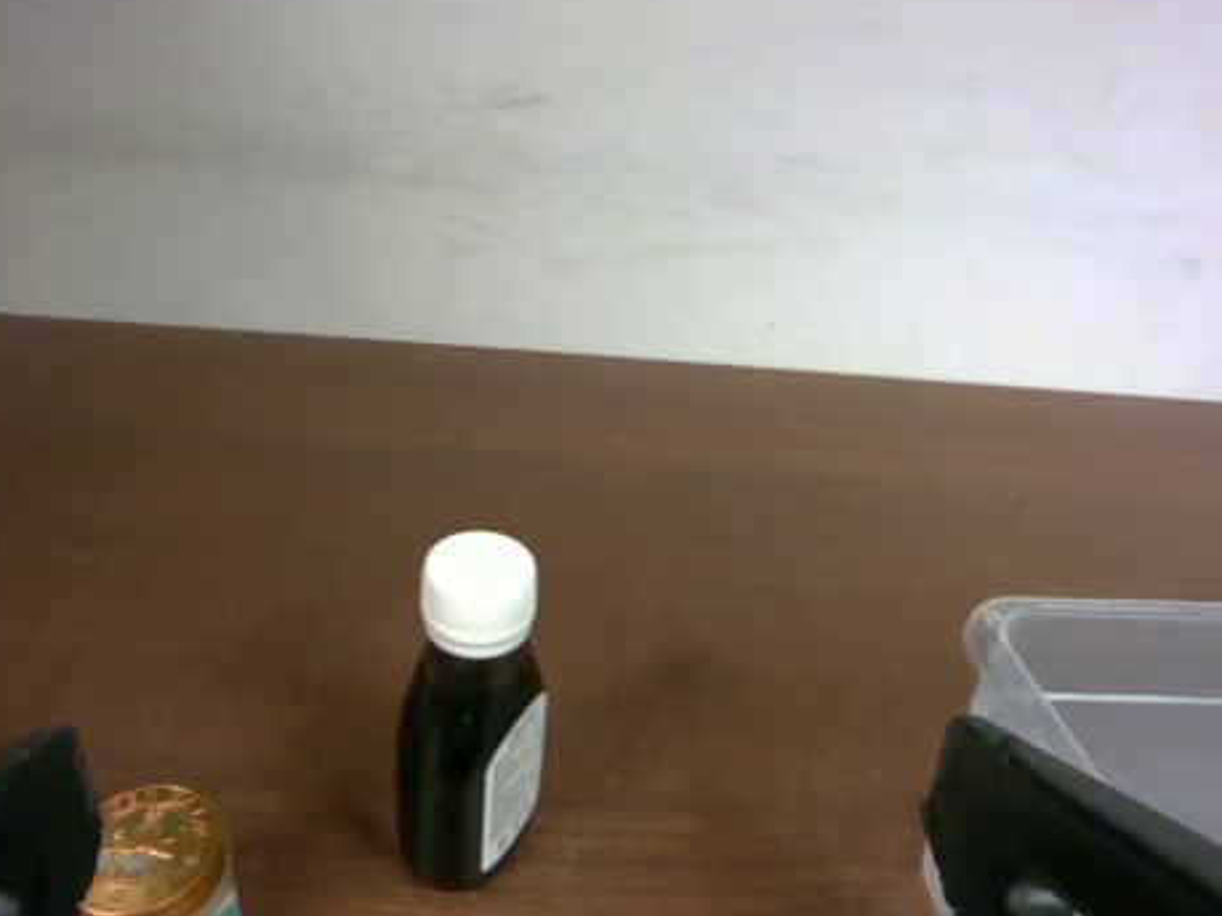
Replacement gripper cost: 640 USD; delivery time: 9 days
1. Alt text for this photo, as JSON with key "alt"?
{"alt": "A dark bottle, a jar and a clear plastic container seen from a gripper camera"}
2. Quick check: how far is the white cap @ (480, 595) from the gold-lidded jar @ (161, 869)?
102mm.
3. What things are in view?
A dark bottle with a white cap, a gold-lidded jar, a clear plastic container and dark gripper fingers.
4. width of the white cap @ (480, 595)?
29mm.
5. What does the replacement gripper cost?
640 USD
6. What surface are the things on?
A brown wood-look surface
